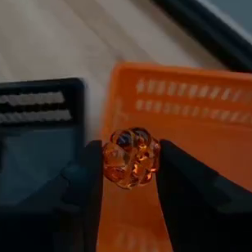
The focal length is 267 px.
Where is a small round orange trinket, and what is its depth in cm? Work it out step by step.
Pixel: (133, 158)
Endpoints: (132, 128), (132, 187)
Size in pixels = 187 - 128 = 59 px
Physical size ≈ 2.1 cm
Depth = focal length * physical size / size in pixels = 267 * 2.1 / 59 = 9.5 cm
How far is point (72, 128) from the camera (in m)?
0.220
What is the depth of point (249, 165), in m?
0.195
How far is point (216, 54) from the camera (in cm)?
23.4
